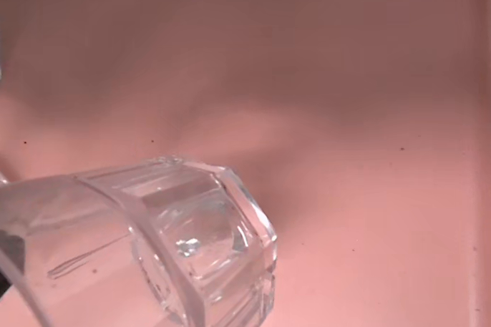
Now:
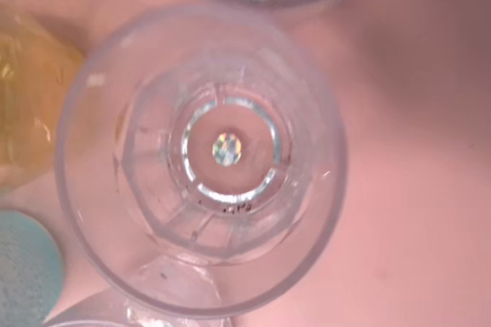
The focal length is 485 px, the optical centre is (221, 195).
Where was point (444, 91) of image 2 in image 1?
[108, 104]
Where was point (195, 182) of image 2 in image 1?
out of view
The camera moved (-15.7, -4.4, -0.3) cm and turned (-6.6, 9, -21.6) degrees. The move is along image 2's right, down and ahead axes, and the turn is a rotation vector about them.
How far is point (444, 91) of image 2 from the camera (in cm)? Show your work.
In image 1: (108, 104)
Lens distortion: small, but non-square pixels can throw off triangulation
Depth by eye ≈ 20.8 cm
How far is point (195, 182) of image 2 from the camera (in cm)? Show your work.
In image 1: out of view, so can't triangulate
Depth by eye ≈ 22.7 cm
